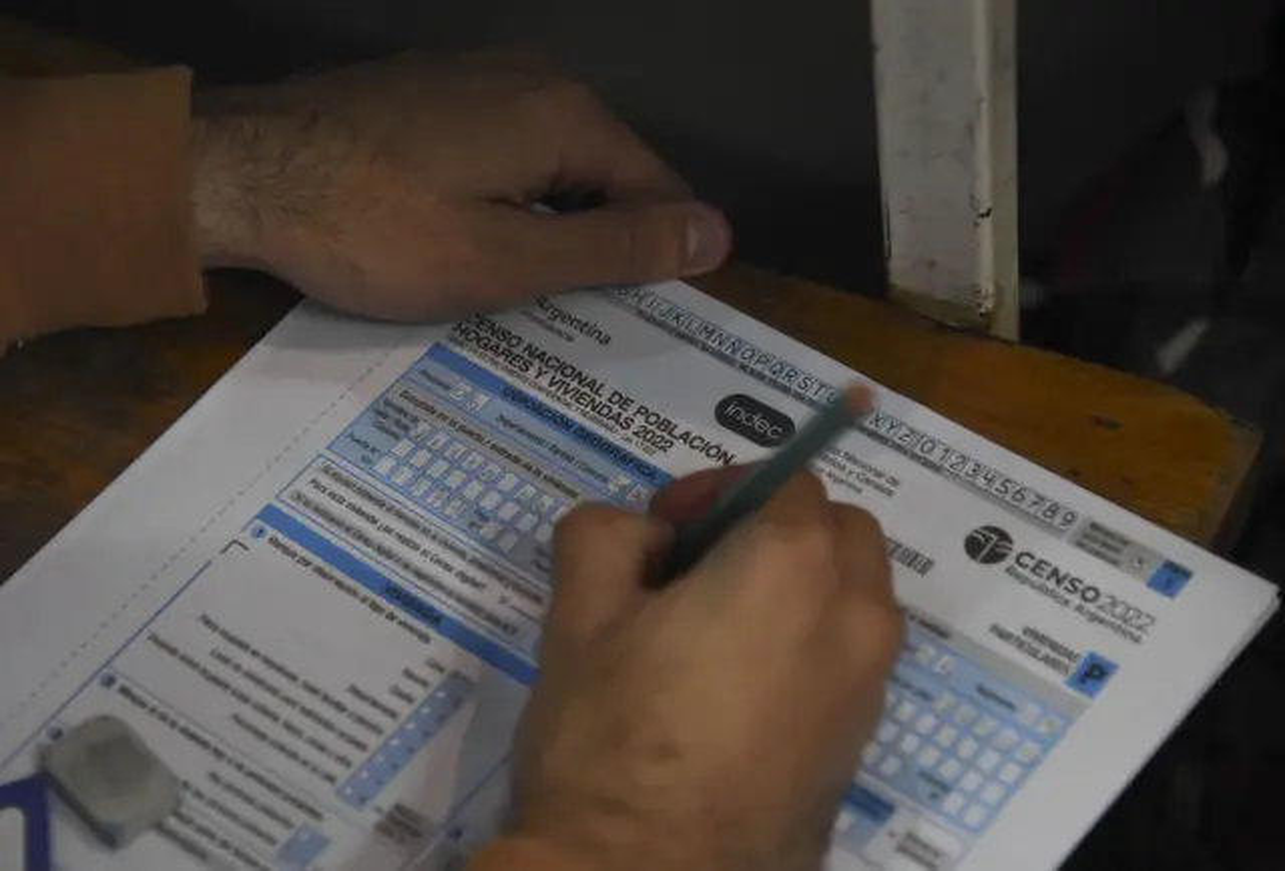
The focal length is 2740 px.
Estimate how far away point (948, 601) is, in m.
0.87
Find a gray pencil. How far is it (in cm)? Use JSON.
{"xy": [757, 488], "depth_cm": 81.7}
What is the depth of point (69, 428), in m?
0.96
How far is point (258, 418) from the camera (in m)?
0.94
